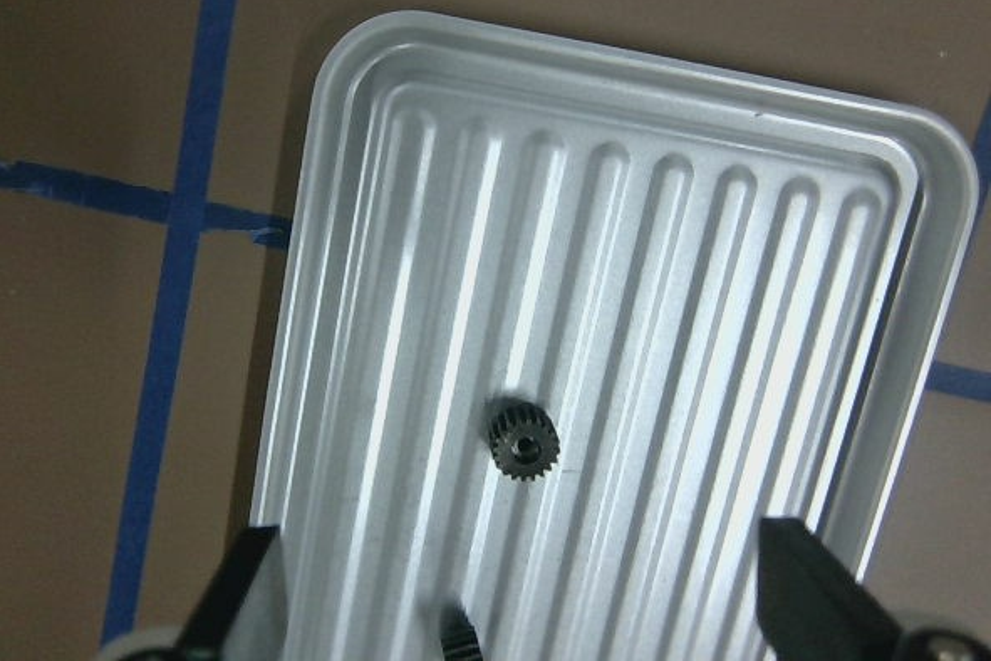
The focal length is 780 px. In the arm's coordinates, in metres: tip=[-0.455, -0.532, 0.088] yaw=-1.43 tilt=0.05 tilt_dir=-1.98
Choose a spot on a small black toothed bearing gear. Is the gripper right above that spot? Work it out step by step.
Small black toothed bearing gear: at (524, 442)
Going straight down, the gripper lands at: (483, 399)
Offset right in the picture ≈ 0.012 m
Offset up in the picture ≈ -0.012 m
Picture right, in the arm's axes = (cos(yaw), sin(yaw)) = (cos(-1.43), sin(-1.43)) = (0.140, -0.990)
Picture up, in the arm's axes = (-sin(yaw), cos(yaw)) = (0.990, 0.140)
Move = offset right × picture right + offset up × picture up = 0.012 × (0.140, -0.990) + (-0.012) × (0.990, 0.140) = (-0.010, -0.014) m
Goal = tip + move = (-0.455, -0.532) + (-0.010, -0.014) = (-0.465, -0.546) m
Length of the move = √((-0.010)² + (-0.014)²) = 0.017 m
Lined up (within 0.02 m)? 0.017 < 0.02, so yes
